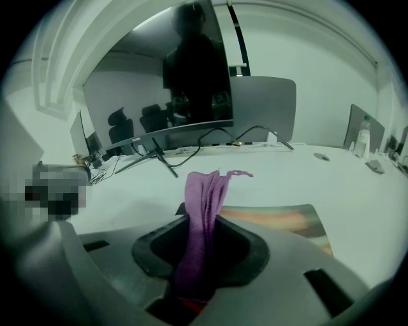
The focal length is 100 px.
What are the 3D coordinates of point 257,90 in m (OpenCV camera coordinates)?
(0.172, -0.244, 0.242)

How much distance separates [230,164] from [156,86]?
283 mm

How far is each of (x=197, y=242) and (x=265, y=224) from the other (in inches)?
3.75

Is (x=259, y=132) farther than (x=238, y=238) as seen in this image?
Yes

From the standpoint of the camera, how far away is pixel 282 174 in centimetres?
19.0

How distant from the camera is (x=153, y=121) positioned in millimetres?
240

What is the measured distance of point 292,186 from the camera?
154mm

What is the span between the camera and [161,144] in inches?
17.09

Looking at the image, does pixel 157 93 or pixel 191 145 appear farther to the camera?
pixel 191 145

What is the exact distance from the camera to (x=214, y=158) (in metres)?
0.307

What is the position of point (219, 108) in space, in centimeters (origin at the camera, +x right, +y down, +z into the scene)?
(3.2, -12.7, 19.1)

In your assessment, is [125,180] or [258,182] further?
[125,180]

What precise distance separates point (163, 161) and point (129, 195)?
0.473 ft

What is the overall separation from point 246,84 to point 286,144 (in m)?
0.263

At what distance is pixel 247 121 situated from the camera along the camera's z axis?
30.7 cm

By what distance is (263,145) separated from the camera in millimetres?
335

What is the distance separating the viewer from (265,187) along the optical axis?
0.171m
